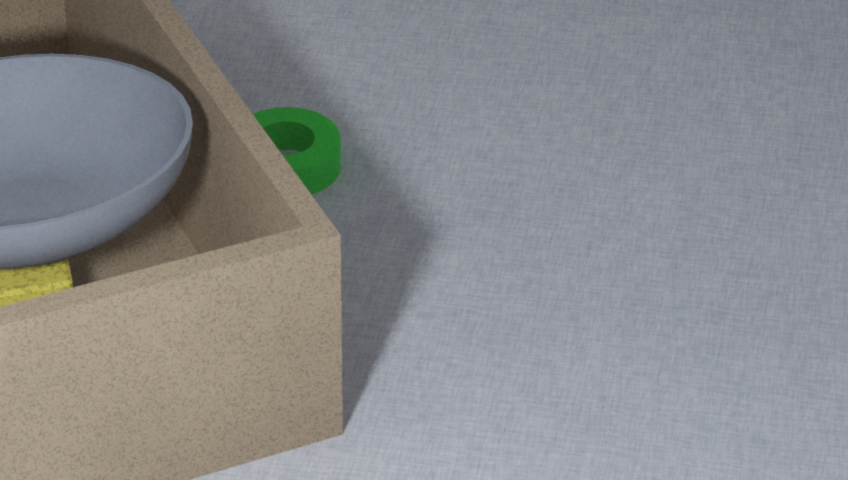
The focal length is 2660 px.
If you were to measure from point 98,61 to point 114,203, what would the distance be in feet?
0.47

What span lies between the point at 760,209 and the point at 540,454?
9.27 inches

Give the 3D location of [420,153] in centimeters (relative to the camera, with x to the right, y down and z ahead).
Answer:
(-0.2, -4.8, 146.6)

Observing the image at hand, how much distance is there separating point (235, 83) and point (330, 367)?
0.32 metres

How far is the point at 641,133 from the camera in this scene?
4.867 ft

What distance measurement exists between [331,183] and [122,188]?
6.85 inches

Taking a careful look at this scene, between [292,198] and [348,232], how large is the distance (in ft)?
0.60

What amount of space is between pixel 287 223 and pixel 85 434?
134 mm

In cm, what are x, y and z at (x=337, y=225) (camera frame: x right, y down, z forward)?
(-4.6, -0.8, 141.2)

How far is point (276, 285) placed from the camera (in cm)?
120.5

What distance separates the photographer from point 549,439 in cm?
127.6

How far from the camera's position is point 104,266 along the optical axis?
54.18 inches

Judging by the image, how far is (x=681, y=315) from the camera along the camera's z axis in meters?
1.35

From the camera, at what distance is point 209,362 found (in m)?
1.21

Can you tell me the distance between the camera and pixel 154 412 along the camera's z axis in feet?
3.99

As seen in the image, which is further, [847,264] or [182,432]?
[847,264]

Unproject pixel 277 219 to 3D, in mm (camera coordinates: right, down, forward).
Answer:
(-69, -10, 1244)

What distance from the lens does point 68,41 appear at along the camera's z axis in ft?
5.02

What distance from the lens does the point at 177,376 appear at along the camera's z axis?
1.21m

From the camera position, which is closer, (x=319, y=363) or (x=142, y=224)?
(x=319, y=363)

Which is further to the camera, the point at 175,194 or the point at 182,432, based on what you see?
the point at 175,194
